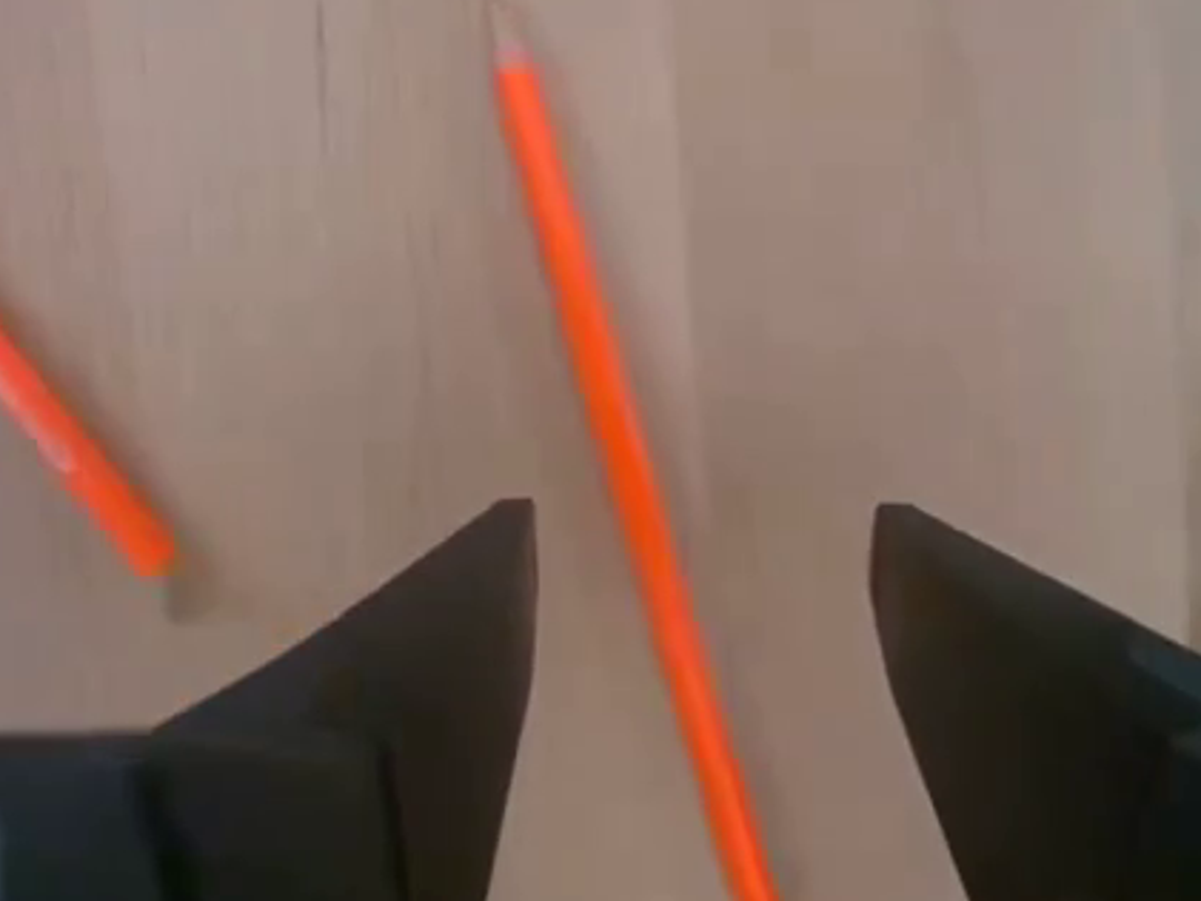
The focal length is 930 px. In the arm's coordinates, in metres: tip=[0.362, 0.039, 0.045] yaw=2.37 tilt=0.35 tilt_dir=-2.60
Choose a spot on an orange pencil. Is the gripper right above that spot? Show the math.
Orange pencil: at (614, 434)
Where the gripper would land: (658, 496)
Gap right in the picture ≈ -0.008 m
Gap up in the picture ≈ 0.011 m
Picture right, in the arm's axes = (cos(yaw), sin(yaw)) = (cos(2.37), sin(2.37)) = (-0.717, 0.697)
Picture up, in the arm's axes = (-sin(yaw), cos(yaw)) = (-0.697, -0.717)
Move = gap right · picture right + gap up · picture up = -0.008 · (-0.717, 0.697) + 0.011 · (-0.697, -0.717) = (-0.002, -0.013) m
New position = tip + move = (0.362, 0.039) + (-0.002, -0.013) = (0.360, 0.026) m
Distance to move = √((-0.002)² + (-0.013)²) = 0.013 m
Lined up (within 0.02 m)? 0.013 < 0.02, so yes
